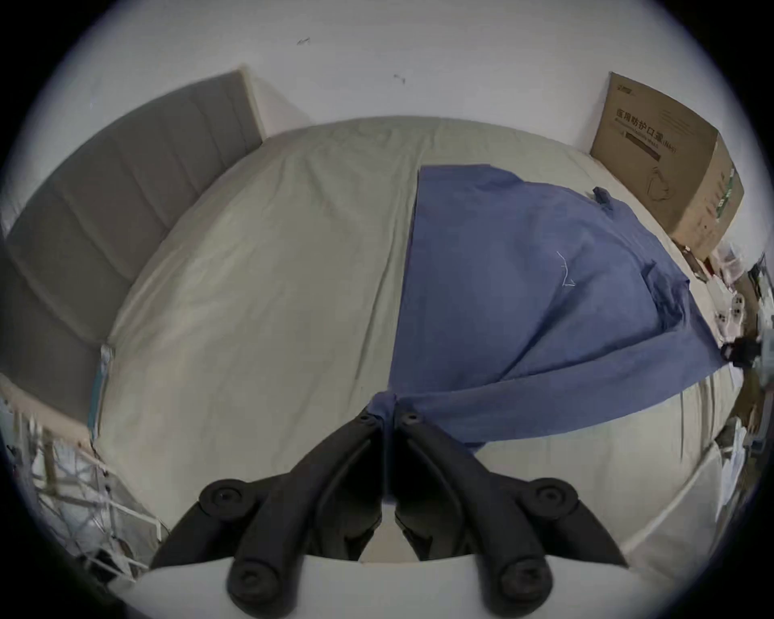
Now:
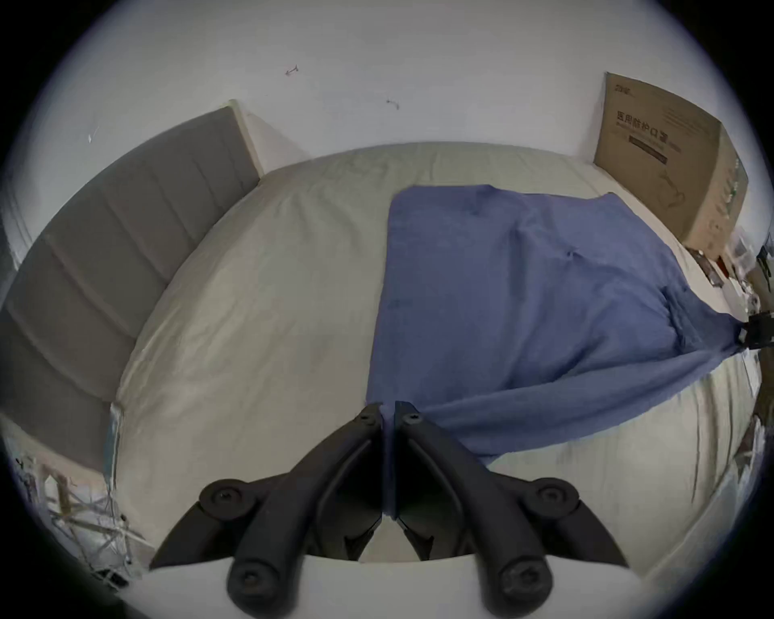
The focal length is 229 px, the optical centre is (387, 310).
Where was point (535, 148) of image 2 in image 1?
[534, 134]
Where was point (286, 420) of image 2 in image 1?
[290, 328]
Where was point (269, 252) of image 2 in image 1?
[277, 196]
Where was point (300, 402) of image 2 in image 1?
[306, 311]
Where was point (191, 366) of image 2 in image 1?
[191, 293]
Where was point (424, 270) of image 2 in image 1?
[424, 210]
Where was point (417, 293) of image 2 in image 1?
[418, 226]
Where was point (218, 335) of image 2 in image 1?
[222, 264]
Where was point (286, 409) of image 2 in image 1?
[291, 318]
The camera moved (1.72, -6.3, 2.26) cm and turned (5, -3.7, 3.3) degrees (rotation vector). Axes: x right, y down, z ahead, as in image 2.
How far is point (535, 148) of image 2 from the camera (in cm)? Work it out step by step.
Same point in image 1: (534, 134)
Lens distortion: too large to triangulate
Depth by eye ≈ 65.3 cm
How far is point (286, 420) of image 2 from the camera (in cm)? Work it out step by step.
Same point in image 1: (290, 328)
Lens distortion: too large to triangulate
Depth by eye ≈ 18.6 cm
